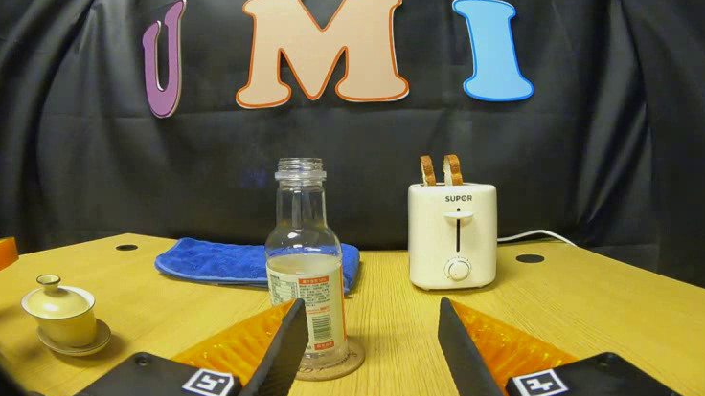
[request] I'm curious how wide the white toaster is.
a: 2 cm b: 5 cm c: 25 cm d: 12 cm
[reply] d
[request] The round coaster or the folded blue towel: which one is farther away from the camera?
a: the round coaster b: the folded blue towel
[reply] b
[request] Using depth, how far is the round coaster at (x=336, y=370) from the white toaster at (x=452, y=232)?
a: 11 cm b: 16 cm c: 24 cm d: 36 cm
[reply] c
